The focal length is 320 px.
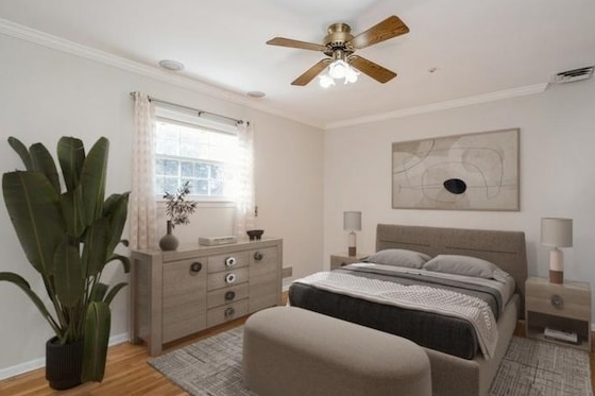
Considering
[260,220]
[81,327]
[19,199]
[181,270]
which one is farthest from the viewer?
[260,220]

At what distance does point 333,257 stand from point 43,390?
10.3 feet

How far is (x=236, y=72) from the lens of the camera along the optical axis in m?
3.24

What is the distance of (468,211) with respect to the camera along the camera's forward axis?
387cm

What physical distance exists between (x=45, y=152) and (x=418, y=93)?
3.65m

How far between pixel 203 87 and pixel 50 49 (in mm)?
1347

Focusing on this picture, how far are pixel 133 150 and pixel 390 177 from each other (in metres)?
3.26

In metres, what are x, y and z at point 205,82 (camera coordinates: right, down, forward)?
(-1.00, -1.27, 3.53)

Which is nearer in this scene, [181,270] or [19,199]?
[19,199]

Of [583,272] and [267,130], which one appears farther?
[267,130]

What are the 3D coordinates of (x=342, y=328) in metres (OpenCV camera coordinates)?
(0.29, 0.84, 2.01)

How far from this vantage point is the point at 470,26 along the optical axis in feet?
7.48

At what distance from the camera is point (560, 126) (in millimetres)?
3289

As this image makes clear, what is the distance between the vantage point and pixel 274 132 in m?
4.51

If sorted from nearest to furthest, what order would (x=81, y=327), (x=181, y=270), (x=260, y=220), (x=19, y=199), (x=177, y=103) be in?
1. (x=19, y=199)
2. (x=81, y=327)
3. (x=181, y=270)
4. (x=177, y=103)
5. (x=260, y=220)

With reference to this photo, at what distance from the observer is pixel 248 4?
2118 mm

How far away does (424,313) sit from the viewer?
218cm

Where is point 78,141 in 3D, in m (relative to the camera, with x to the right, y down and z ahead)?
(-1.58, -0.41, 2.35)

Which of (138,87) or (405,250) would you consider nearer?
(138,87)

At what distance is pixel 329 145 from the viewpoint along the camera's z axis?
17.3 ft

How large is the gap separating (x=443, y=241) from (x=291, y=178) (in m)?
2.25

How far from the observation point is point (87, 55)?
9.27 ft

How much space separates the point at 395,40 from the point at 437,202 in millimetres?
2291
